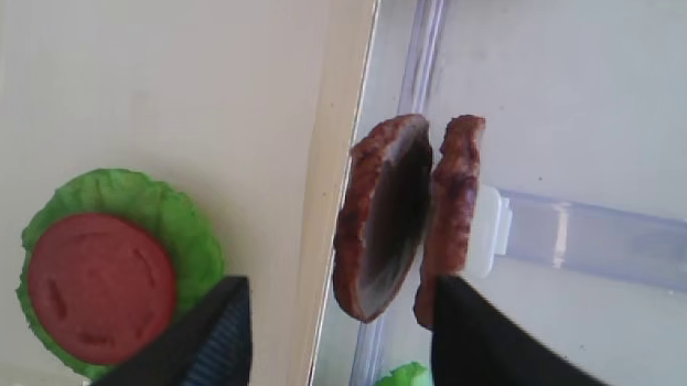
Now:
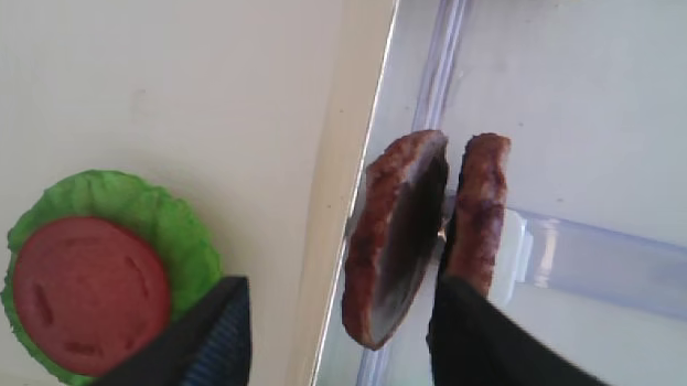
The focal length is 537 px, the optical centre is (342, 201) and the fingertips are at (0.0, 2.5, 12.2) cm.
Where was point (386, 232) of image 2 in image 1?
[370, 207]
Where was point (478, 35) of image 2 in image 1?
[458, 26]
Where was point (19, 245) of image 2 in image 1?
[33, 243]
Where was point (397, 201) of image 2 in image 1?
[379, 178]
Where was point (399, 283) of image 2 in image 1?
[389, 262]
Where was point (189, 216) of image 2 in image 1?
[191, 208]
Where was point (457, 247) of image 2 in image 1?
[435, 218]
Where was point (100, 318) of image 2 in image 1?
[111, 309]
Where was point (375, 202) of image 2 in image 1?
[359, 180]
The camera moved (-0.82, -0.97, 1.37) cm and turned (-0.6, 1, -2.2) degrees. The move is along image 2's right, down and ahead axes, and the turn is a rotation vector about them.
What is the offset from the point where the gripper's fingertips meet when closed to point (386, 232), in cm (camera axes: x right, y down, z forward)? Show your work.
Match in image 1: (370, 207)
Lens distortion: small
Corrected for the turn = (370, 207) rotated by (0.6, -1, 2.2) degrees = (360, 202)
Shift in y = 202 − 232 = -30 px
Pixels from centre = 202 − 201 = 1 px
Depth = (focal length × move down − pixels from centre × move ahead) ÷ shift = (537 × (-0.97) − 1 × 1.37) ÷ (-30) = (-520.89 − 1.37) ÷ (-30) = -522.26 ÷ (-30) = 17.4 cm
Right of the camera = (x − centre x) × depth ÷ focal length = (386 − 342) × 17.4 ÷ 537 = 1.4 cm
Down from the camera = (y − centre y) × depth ÷ focal length = (232 − 201) × 17.4 ÷ 537 = 1.0 cm
From the fingertips = (right, down, depth) − fingertips = (1.4, 1.0, 17.4) − (0.0, 2.5, 12.2) = (1.4, -1.5, 5.2) cm
Between the fingers? no
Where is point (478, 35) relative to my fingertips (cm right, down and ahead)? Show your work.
Match in image 1: (458, 26)
Lens distortion: small
Corrected for the turn = (458, 26) rotated by (0.6, -1, 2.2) degrees = (455, 25)
Shift in x = 455 − 478 = -23 px
Pixels from centre = 455 − 342 = 113 px
Depth = (focal length × move right − pixels from centre × move ahead) ÷ shift = (537 × (-0.82) − 113 × 1.37) ÷ (-23) = (-440.34 − 154.81) ÷ (-23) = -595.15 ÷ (-23) = 25.9 cm
Right of the camera = (x − centre x) × depth ÷ focal length = (478 − 342) × 25.9 ÷ 537 = 6.6 cm
Down from the camera = (y − centre y) × depth ÷ focal length = (35 − 201) × 25.9 ÷ 537 = -8.0 cm
From the fingertips = (right, down, depth) − fingertips = (6.6, -8.0, 25.9) − (0.0, 2.5, 12.2) = (6.6, -10.5, 13.7) cm
Between the fingers? no
